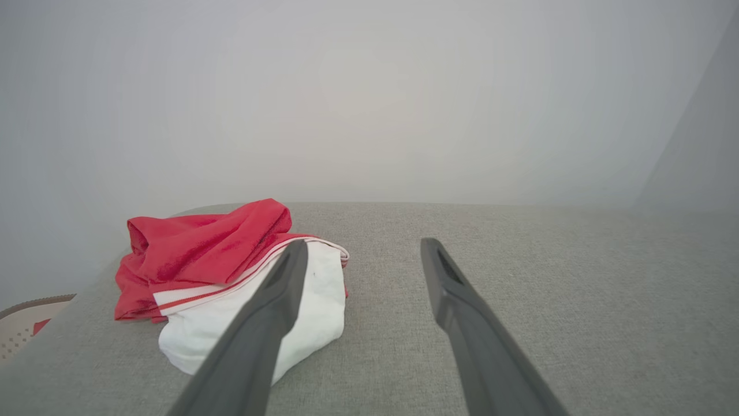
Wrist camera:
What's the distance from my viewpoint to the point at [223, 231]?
Around 25.2 cm

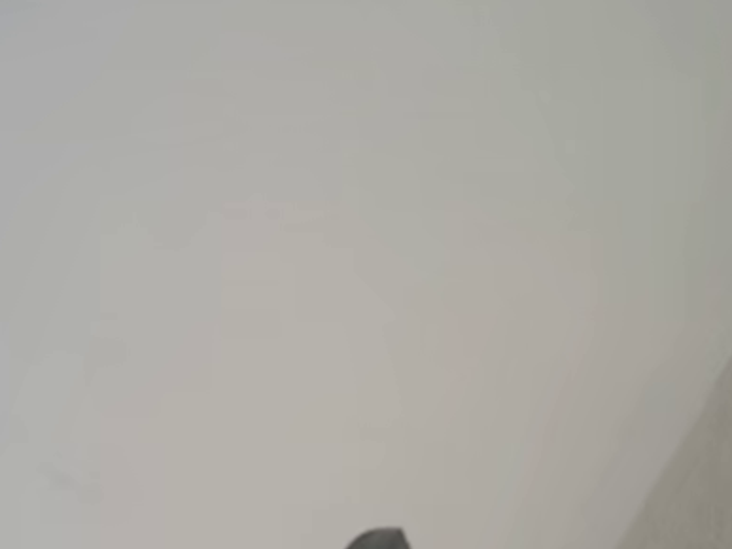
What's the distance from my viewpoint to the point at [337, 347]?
Around 63.5 cm

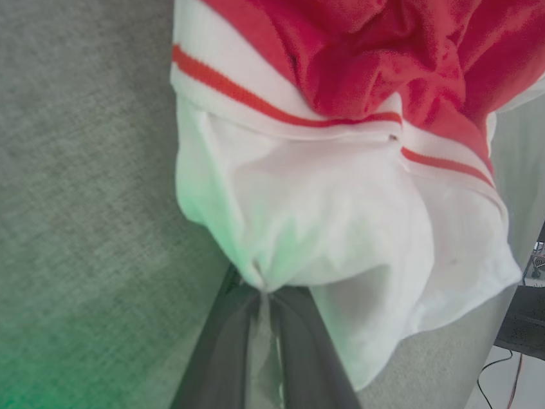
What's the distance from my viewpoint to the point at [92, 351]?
Around 7.8 cm

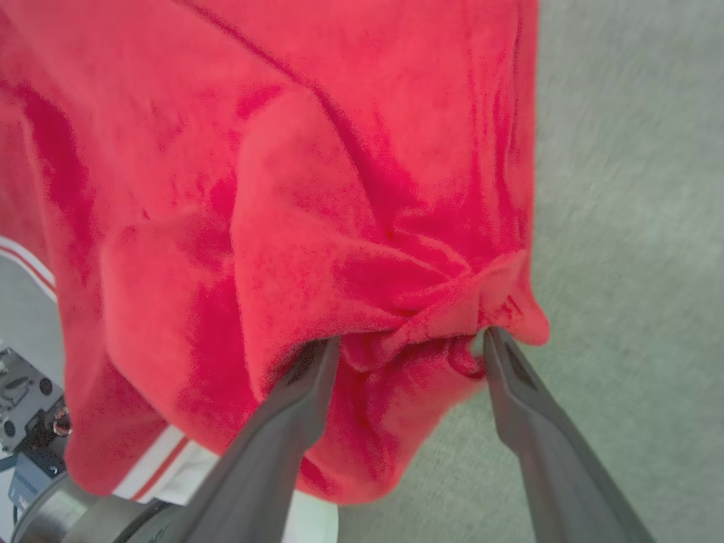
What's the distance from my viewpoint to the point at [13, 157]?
Around 19.2 cm

